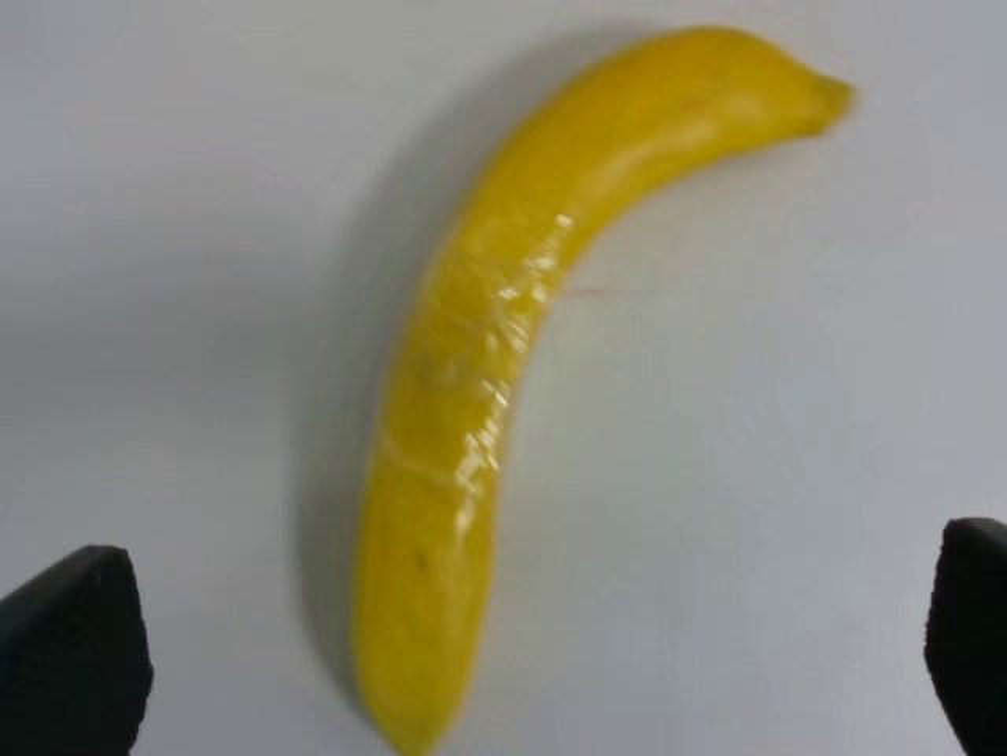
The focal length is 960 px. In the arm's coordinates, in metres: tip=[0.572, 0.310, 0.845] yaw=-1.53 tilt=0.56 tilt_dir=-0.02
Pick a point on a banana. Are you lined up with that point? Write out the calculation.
Banana: at (488, 363)
Spot straight below the gripper: (510, 568)
Gap right in the image ≈ -0.004 m
Gap up in the image ≈ 0.042 m
Image right, in the arm's axes = (cos(yaw), sin(yaw)) = (cos(-1.53), sin(-1.53)) = (0.041, -0.999)
Image up, in the arm's axes = (-sin(yaw), cos(yaw)) = (0.999, 0.041)
Move = gap right × image right + gap up × image up = -0.004 × (0.041, -0.999) + 0.042 × (0.999, 0.041) = (0.042, 0.006) m
New position = tip + move = (0.572, 0.310) + (0.042, 0.006) = (0.614, 0.316) m
Distance to move = √(0.042² + 0.006²) = 0.042 m
Lined up (within 0.02 m)? 0.042 ≥ 0.02, so no
